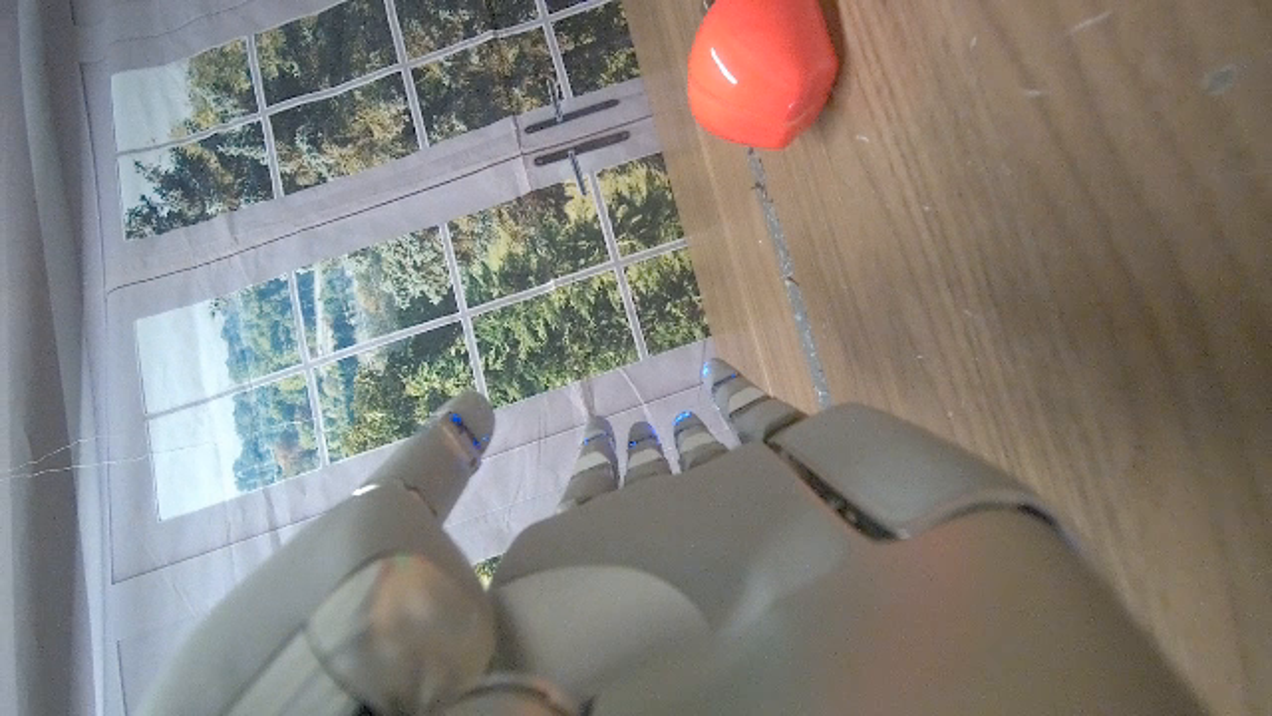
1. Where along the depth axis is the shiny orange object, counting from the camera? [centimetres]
17.0 cm
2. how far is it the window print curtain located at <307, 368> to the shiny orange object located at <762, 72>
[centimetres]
58.0 cm
